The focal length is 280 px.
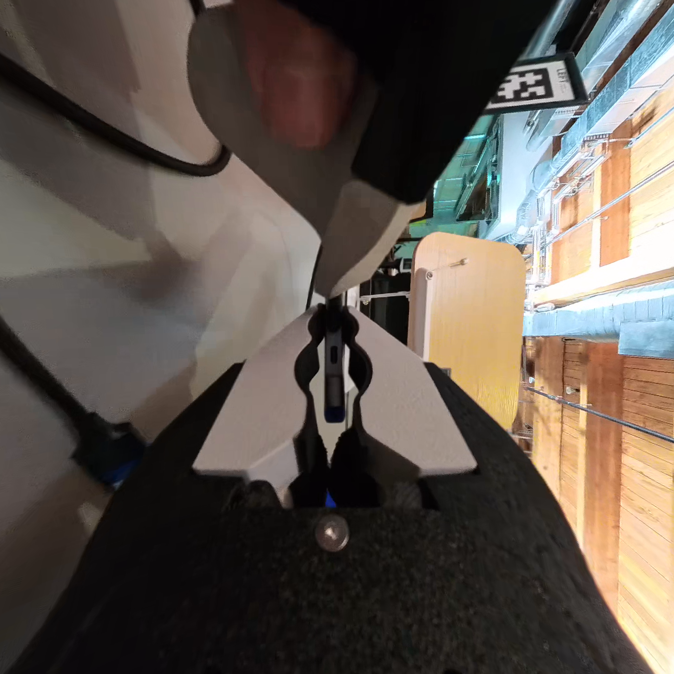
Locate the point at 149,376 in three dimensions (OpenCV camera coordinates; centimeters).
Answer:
(-7.0, 1.5, 10.5)

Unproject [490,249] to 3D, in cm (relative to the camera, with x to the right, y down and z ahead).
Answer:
(26.6, -15.2, 49.0)

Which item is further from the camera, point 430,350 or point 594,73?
point 594,73

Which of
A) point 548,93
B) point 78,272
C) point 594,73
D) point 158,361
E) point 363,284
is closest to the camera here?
point 78,272

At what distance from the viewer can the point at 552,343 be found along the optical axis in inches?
184.15

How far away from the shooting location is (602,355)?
11.453 ft

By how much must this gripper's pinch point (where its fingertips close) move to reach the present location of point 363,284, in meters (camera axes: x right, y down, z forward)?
(0.060, -0.103, 0.479)

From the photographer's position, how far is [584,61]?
10.794 feet

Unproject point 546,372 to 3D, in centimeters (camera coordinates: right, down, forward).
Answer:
(348.3, 58.7, 470.4)

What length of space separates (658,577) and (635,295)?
117.10 inches

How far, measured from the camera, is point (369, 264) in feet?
0.27

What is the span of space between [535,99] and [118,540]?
113.3cm

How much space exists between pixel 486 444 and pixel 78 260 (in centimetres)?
12.0

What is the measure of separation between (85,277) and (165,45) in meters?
0.10

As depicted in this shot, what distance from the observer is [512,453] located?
2.63 inches

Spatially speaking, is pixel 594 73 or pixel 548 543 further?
pixel 594 73

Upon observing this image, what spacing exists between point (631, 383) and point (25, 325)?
4.83 m

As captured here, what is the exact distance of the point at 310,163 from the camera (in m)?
0.06

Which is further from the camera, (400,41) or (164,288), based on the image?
(164,288)

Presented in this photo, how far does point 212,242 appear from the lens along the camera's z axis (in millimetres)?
138

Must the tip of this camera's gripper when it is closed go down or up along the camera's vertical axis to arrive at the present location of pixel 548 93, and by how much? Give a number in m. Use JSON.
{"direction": "up", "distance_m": 0.636}

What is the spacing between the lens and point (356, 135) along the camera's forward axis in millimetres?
56

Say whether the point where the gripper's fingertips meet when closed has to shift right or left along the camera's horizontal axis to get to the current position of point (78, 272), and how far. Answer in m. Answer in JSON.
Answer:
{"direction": "left", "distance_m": 0.073}

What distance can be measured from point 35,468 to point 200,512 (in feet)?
0.17

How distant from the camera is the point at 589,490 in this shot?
3.50 m

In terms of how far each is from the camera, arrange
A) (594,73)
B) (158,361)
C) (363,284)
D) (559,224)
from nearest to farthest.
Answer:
1. (158,361)
2. (363,284)
3. (594,73)
4. (559,224)

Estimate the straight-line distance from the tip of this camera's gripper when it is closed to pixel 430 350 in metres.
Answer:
0.35
